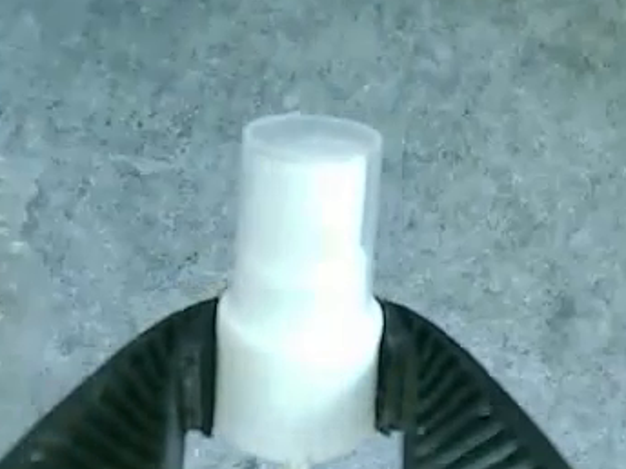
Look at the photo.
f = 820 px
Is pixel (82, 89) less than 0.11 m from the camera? no
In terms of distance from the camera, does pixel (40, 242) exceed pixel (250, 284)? yes
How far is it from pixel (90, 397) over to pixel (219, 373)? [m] around 0.021 m
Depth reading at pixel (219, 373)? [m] around 0.121 m
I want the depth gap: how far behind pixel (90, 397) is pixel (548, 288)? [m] around 0.115 m
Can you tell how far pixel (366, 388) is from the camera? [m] around 0.120 m
